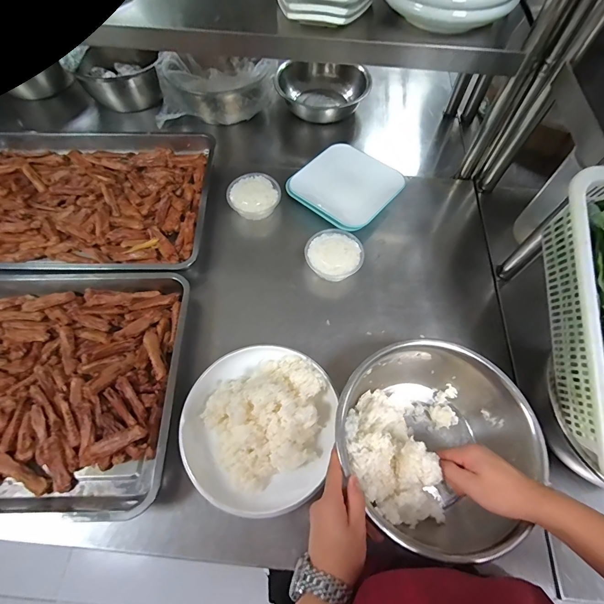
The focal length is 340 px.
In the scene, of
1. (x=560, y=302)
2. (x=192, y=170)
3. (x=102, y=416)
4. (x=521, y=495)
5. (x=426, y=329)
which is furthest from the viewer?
(x=192, y=170)

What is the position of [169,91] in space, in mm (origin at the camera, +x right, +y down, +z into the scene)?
(-347, -553, 882)

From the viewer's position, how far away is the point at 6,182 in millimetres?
792

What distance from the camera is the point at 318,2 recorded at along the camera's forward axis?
1.911 ft

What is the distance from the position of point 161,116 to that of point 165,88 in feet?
0.23

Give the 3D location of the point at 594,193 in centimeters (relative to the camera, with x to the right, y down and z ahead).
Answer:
(40.3, -15.0, 46.4)

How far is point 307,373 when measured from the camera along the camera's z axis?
0.53 metres

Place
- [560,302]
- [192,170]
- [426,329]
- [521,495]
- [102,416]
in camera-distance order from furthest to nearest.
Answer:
[192,170] → [426,329] → [102,416] → [560,302] → [521,495]

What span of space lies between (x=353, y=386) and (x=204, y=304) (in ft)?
1.17

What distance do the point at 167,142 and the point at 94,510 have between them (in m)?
0.81

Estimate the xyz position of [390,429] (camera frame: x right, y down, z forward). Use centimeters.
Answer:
(12.9, 18.7, 49.2)

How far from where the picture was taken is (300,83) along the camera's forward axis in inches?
38.93

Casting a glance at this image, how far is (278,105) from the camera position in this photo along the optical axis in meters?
1.02

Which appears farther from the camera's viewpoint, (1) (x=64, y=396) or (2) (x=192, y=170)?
(2) (x=192, y=170)

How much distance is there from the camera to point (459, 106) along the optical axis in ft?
3.21

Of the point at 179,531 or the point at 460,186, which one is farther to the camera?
the point at 460,186

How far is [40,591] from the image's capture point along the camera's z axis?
119.3 centimetres

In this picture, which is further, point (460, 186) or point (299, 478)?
point (460, 186)

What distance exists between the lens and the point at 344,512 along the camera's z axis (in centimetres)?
38.8

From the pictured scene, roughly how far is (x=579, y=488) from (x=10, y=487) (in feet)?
2.94

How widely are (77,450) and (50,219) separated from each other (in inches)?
19.63

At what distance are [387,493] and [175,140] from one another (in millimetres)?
901

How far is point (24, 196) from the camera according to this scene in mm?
763
